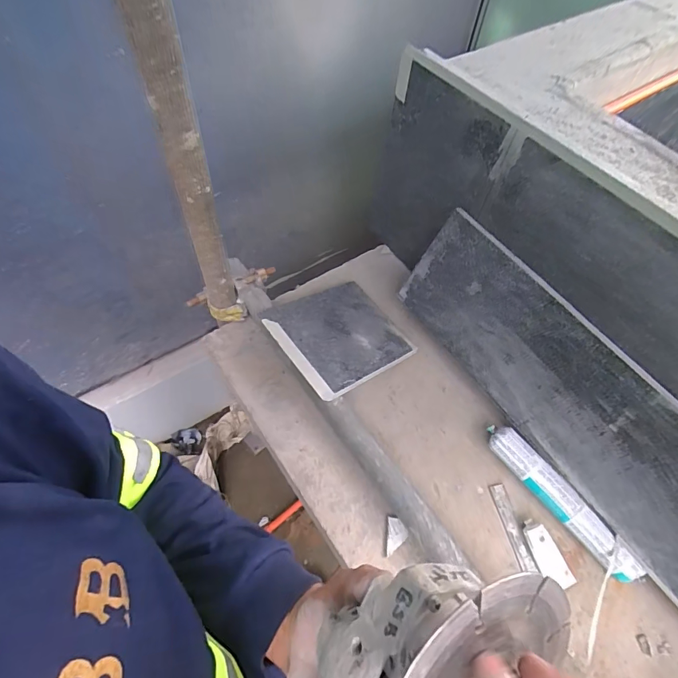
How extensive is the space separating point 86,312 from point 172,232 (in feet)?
0.894

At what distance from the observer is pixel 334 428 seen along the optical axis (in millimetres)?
663

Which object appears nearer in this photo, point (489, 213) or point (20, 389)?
point (20, 389)

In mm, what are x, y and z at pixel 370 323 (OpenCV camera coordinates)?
(62, -31, 783)

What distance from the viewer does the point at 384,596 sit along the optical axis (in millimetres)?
198

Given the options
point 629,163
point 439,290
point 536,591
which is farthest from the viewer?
point 439,290

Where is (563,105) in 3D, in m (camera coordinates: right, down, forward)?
(0.324, -0.338, 0.582)

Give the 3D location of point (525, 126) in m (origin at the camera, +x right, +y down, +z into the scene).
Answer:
(0.243, -0.278, 0.526)

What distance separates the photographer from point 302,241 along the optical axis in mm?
1206

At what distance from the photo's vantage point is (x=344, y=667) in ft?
0.623

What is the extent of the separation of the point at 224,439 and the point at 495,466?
3.249 feet

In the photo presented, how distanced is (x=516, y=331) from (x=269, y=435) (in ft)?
1.460

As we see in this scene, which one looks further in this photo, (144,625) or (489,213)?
(489,213)

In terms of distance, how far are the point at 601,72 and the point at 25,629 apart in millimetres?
923

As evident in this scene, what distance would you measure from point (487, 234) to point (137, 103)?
0.560 m

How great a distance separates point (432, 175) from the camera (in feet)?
2.417

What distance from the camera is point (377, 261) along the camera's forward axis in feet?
2.987

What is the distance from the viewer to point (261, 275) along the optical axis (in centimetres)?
79.8

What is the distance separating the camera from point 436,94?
623 millimetres

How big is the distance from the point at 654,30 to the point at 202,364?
1236mm

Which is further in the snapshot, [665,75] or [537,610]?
[665,75]

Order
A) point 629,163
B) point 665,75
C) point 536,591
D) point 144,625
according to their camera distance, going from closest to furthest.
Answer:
point 536,591 → point 144,625 → point 629,163 → point 665,75

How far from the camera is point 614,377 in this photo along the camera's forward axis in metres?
0.558
